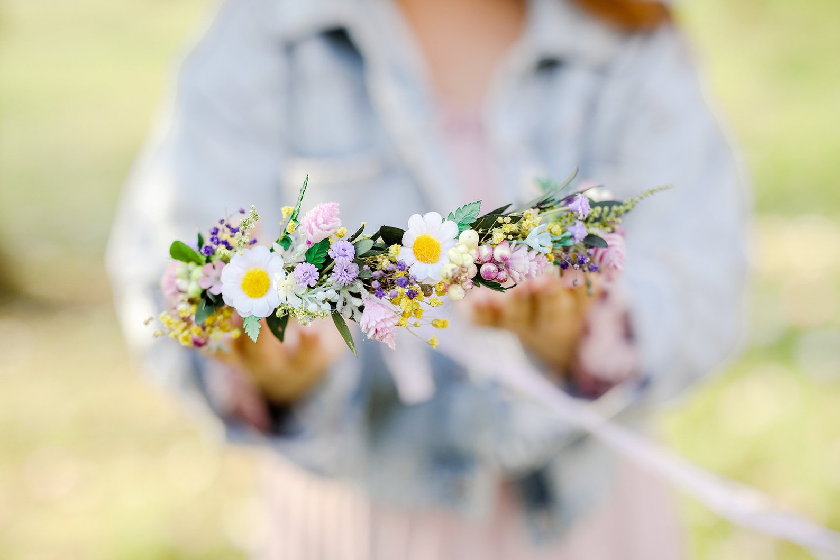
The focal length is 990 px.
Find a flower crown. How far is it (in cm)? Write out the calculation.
Pixel: (382, 266)
Opposite edges: (168, 295), (655, 191)
Apparent span = √((655 - 168)² + (295 - 191)²) = 498 px
Real span ≈ 19.1 cm
Distance from the camera = focal length × real span / apparent span = 990 × 19.1 / 498 = 38.0 cm
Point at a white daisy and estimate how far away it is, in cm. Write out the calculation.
Pixel: (252, 281)
Opposite edges: (244, 317), (261, 246)
Apparent span = √((261 - 244)² + (317 - 246)²) = 73 px
Real span ≈ 2.8 cm
Distance from the camera = focal length × real span / apparent span = 990 × 2.8 / 73 = 38.0 cm
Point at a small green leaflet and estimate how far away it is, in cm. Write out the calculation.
Pixel: (294, 216)
Opposite edges: (283, 248), (308, 175)
Apparent span = √((308 - 283)² + (248 - 175)²) = 77 px
Real span ≈ 3.0 cm
Distance from the camera = focal length × real span / apparent span = 990 × 3.0 / 77 = 38.6 cm
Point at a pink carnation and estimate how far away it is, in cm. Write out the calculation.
Pixel: (379, 321)
Opposite edges: (365, 295), (392, 349)
Apparent span = √((392 - 365)² + (349 - 295)²) = 60 px
Real span ≈ 2.2 cm
Distance from the camera = focal length × real span / apparent span = 990 × 2.2 / 60 = 36.3 cm
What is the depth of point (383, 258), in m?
0.378
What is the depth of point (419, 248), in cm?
37.8
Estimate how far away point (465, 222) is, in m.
0.389
